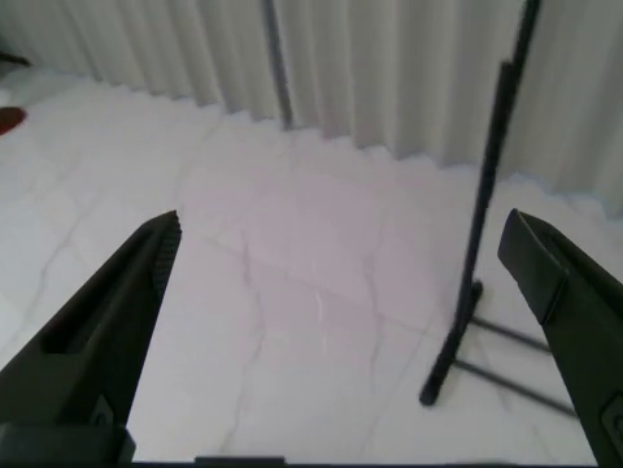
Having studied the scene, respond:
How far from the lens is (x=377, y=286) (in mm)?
1268

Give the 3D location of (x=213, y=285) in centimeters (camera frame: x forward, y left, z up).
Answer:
(134.1, 31.3, -16.5)

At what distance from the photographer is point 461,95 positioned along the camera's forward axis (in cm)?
145.5

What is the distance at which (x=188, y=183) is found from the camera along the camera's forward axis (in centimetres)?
175.3

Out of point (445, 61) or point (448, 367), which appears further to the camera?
point (445, 61)

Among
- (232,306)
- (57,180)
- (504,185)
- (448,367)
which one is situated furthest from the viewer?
(57,180)

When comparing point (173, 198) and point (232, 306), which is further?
point (173, 198)

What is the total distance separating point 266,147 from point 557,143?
113.3 cm

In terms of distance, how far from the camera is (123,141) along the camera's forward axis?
6.817 feet

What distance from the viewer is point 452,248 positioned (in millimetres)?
1347

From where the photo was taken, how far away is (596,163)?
4.512 ft

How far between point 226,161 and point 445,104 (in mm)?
927

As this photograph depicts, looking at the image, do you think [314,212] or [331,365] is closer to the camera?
[331,365]

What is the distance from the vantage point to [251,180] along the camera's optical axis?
67.82 inches

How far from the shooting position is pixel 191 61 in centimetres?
206.7

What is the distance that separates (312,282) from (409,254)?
0.325 meters

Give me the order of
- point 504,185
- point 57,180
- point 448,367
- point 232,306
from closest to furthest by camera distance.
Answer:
point 448,367
point 232,306
point 504,185
point 57,180

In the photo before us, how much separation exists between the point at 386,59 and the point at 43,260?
144.9 centimetres

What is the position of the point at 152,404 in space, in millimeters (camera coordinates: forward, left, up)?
(1069, 410, -441)

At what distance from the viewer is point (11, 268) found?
1504mm

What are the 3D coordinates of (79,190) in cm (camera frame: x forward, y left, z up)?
(181.3, 101.2, 19.0)

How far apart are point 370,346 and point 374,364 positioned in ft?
0.180

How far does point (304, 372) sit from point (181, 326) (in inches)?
15.94
